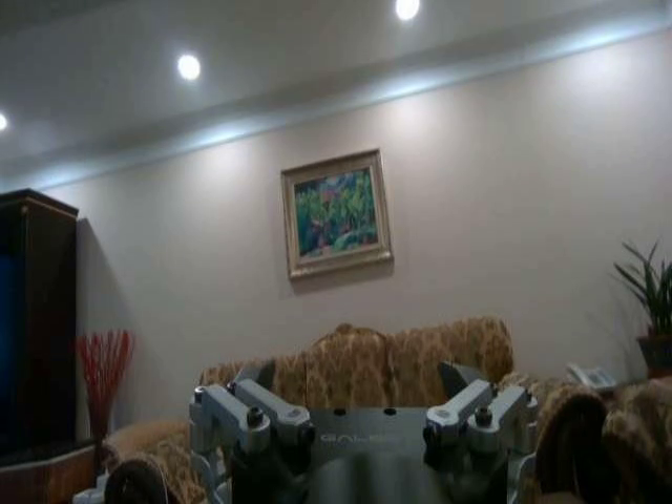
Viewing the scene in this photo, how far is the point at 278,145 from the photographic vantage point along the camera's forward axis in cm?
286.3

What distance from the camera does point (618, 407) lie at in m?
1.288

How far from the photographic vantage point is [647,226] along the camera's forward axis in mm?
2414

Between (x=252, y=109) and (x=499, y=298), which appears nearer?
(x=499, y=298)

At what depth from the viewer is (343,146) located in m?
2.795

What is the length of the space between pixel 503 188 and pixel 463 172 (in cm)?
30.8

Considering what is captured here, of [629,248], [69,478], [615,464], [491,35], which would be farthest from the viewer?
[491,35]

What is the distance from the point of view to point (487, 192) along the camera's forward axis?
8.517ft

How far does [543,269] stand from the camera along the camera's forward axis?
2.470 meters

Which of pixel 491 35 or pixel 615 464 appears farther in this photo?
pixel 491 35

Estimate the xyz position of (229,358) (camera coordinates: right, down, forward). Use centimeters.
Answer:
(-85.6, 58.8, 265.1)

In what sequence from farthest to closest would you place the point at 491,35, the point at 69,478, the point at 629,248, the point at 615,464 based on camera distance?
the point at 491,35
the point at 629,248
the point at 69,478
the point at 615,464

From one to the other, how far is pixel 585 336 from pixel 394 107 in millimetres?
1899

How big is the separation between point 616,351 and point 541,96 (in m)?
1.505

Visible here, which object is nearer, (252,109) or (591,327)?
(591,327)

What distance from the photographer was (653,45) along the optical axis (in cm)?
255.9

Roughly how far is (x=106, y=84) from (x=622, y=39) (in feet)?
12.914

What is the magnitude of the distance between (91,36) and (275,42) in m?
1.169

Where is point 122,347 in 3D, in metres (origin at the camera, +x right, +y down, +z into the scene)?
(-1.744, 0.537, 2.717)

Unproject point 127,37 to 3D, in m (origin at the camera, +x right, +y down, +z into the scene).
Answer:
(-1.384, -1.085, 2.207)

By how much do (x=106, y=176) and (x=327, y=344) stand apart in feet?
7.706

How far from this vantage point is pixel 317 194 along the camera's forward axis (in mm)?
2746

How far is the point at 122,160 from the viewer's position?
304.1cm
